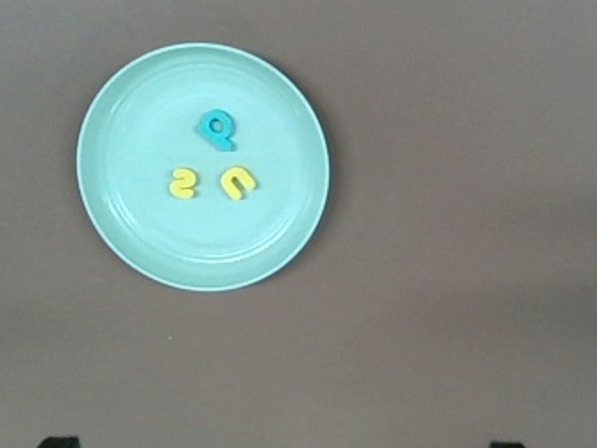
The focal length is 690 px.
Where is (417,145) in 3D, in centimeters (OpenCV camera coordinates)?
(9.8, -6.4, 56.0)

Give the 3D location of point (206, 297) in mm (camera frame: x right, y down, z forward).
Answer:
(-79, 63, 605)

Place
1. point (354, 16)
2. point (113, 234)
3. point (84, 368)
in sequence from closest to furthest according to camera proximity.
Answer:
point (354, 16)
point (113, 234)
point (84, 368)

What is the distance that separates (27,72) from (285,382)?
0.340 meters

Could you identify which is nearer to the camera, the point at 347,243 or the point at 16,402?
the point at 347,243

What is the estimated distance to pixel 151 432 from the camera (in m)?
0.644

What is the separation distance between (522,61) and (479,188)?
0.108 meters

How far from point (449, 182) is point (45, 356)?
38.6 cm

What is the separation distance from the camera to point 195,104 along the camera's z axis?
1.817ft

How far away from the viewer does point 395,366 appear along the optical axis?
2.012 ft

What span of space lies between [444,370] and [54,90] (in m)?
0.407

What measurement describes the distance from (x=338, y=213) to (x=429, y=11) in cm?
17.8

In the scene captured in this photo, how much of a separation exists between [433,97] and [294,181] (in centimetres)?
13.1

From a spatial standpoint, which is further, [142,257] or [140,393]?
[140,393]

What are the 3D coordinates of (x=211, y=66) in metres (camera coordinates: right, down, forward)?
(-0.067, -0.123, 0.540)

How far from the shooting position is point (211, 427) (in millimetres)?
639

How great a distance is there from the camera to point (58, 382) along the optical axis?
2.086 ft

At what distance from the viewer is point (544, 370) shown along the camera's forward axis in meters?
0.606

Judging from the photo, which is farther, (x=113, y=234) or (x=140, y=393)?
(x=140, y=393)

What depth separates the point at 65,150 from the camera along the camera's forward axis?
22.78 inches

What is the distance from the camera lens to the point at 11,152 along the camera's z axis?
581 millimetres

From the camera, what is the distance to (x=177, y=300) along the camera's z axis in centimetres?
60.8

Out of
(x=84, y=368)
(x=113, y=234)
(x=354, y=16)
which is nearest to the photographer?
(x=354, y=16)
